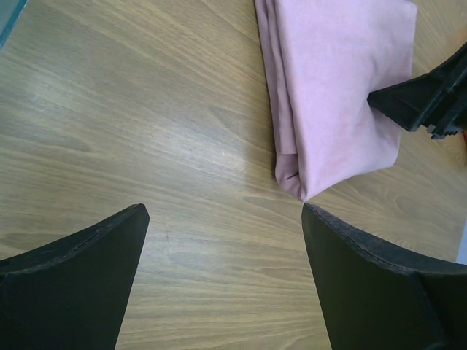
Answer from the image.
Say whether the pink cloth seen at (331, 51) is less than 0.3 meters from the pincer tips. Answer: yep
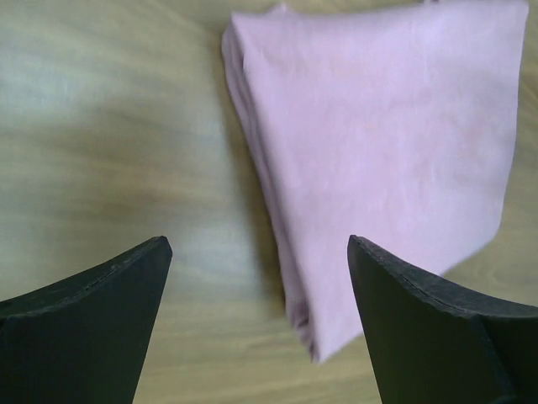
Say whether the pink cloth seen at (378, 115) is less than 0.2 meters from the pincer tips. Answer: yep
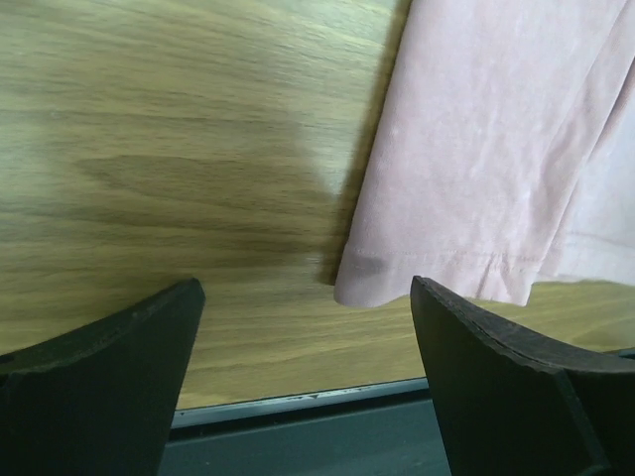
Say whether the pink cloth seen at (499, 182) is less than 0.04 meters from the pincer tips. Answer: nope
